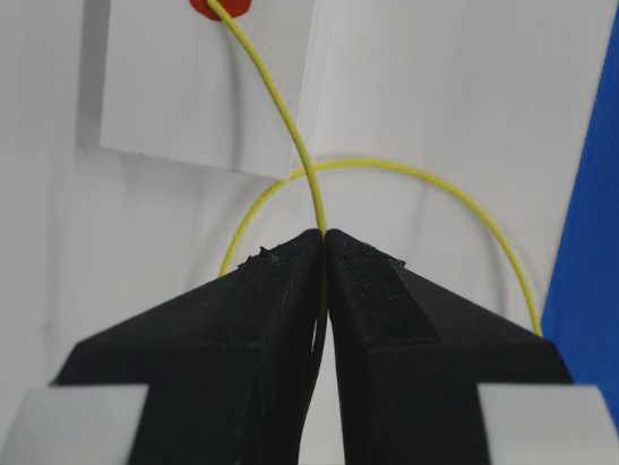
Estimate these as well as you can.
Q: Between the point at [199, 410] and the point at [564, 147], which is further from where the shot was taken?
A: The point at [564, 147]
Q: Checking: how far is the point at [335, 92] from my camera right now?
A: 21.3 cm
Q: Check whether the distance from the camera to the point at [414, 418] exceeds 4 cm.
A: Yes
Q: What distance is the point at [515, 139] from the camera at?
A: 21.6 cm
